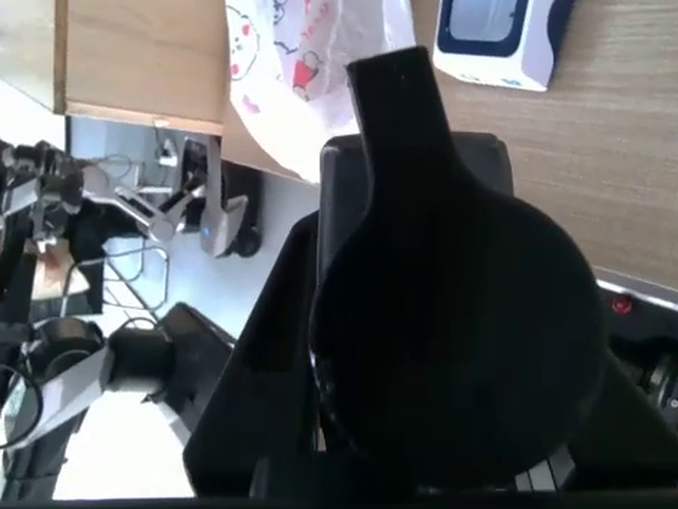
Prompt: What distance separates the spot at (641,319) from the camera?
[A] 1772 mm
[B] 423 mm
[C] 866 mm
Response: C

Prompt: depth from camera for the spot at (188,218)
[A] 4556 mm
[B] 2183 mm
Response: B

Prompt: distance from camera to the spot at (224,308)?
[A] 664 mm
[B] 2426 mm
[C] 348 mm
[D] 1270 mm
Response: B

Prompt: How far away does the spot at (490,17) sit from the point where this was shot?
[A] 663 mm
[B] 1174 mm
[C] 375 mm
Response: C

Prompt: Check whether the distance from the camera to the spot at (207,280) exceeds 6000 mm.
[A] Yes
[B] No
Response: B

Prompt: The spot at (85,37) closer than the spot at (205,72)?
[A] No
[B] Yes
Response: B

